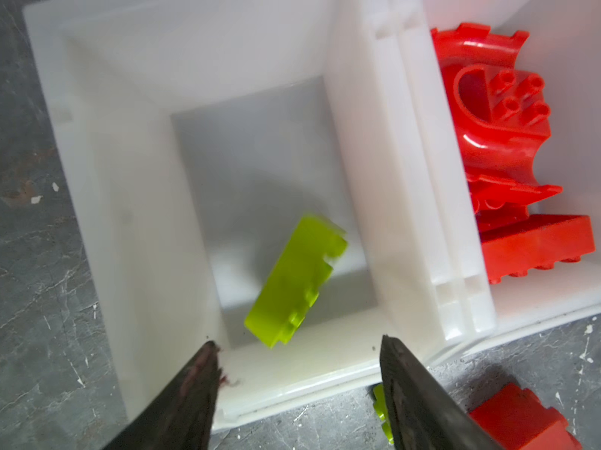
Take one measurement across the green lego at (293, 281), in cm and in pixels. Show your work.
Actual size ≈ 2.6 cm
Opposite edges: (272, 269), (318, 295)
Size in pixels = √((318 - 272)² + (295 - 269)²) = 53 px
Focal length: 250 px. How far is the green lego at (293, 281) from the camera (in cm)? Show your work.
Distance = focal length × actual size / size in pixels = 250 × 2.6 / 53 = 12.3 cm
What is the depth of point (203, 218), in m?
0.16
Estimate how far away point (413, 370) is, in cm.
7.2
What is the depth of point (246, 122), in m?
0.16
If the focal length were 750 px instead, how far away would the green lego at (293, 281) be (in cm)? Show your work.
Distance = focal length × actual size / size in pixels = 750 × 2.6 / 53 = 36.8 cm
